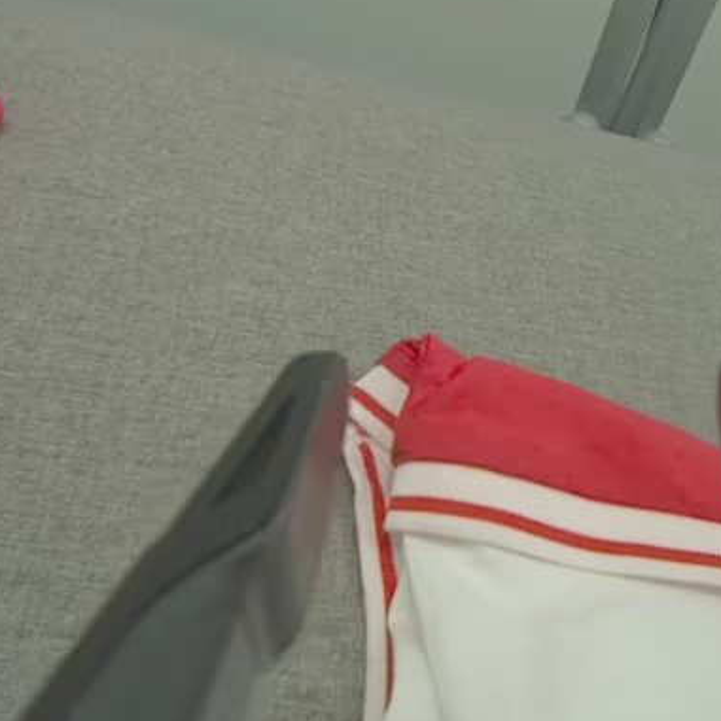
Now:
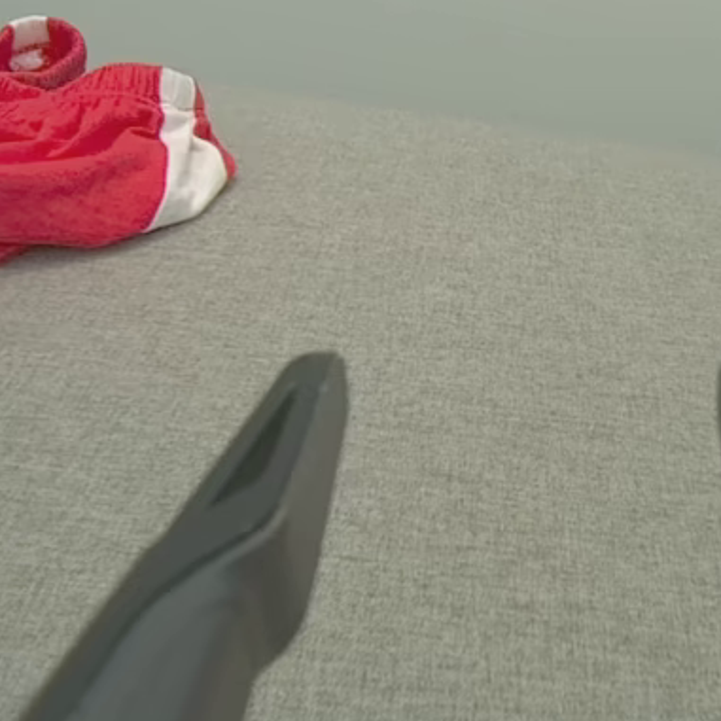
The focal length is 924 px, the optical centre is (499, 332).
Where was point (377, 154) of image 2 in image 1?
[185, 102]
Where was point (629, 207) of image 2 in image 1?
[465, 189]
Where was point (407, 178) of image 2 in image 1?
[217, 137]
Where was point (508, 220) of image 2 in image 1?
[329, 199]
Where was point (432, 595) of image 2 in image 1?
hidden
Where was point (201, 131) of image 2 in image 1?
out of view
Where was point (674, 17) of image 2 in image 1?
out of view
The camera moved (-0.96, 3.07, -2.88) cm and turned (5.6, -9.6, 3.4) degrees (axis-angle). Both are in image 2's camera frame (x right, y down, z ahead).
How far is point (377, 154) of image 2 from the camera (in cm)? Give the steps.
Match in image 1: (185, 102)
Lens distortion: small
With the camera's turn undone = (185, 102) rotated by (-5.6, 9.6, -3.4) degrees = (344, 217)
Parallax in y = 217 - 154 = 63 px
Pixels from centre = 217 - 332 = -115 px
Depth = (focal length · move down - pixels from centre · move ahead) / parallax = (924 · 3.07 - (-115) · (-2.88)) / 63 = (2836.68 - 331.2) / 63 = 2505.48 / 63 = 39.8 cm
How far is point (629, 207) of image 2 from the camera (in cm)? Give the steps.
Match in image 1: (465, 189)
Lens distortion: small
With the camera's turn undone = (465, 189) rotated by (-5.6, 9.6, -3.4) degrees = (614, 277)
Parallax in y = 277 - 207 = 70 px
Pixels from centre = 277 - 332 = -55 px
Depth = (focal length · move down - pixels from centre · move ahead) / parallax = (924 · 3.07 - (-55) · (-2.88)) / 70 = (2836.68 - 158.4) / 70 = 2678.28 / 70 = 38.3 cm
